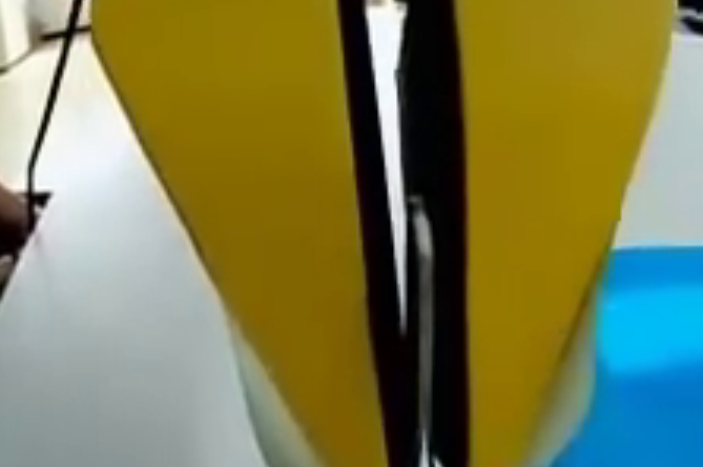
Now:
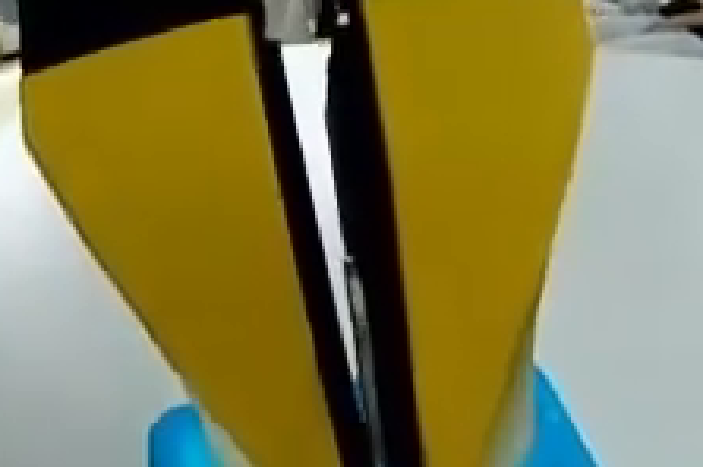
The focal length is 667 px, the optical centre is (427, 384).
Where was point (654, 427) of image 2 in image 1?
out of view
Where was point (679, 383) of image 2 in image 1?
out of view
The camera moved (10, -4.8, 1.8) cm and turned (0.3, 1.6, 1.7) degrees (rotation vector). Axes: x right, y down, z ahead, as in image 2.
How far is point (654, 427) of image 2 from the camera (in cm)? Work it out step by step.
In image 1: out of view, so can't triangulate
Depth ≈ 26.7 cm
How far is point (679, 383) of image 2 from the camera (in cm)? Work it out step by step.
In image 1: out of view, so can't triangulate
Depth ≈ 28.8 cm
